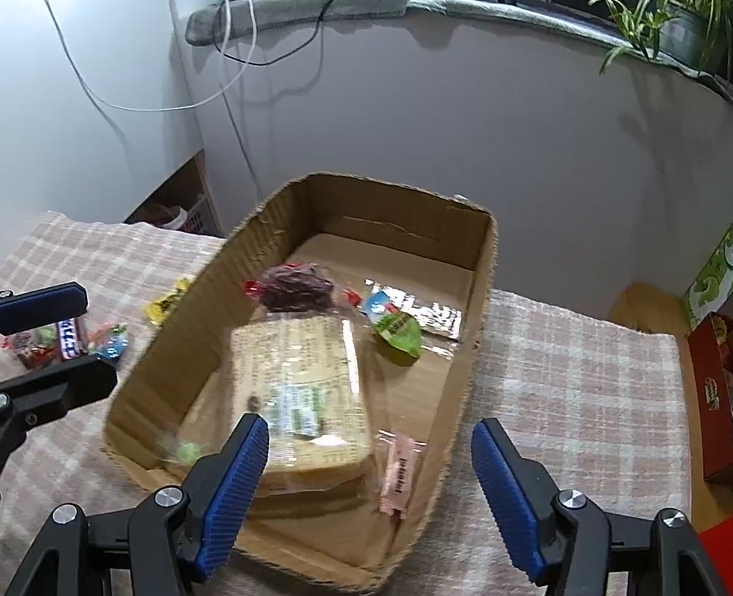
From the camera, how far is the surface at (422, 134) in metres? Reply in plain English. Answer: It's roughly 0.589 meters from the lens.
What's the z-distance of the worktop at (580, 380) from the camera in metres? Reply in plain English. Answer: The camera is 0.240 meters from the worktop at (580, 380).
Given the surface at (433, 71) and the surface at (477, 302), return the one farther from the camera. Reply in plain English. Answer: The surface at (433, 71) is the farther one.
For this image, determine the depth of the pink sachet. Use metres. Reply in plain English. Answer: It's roughly 0.195 meters from the lens.
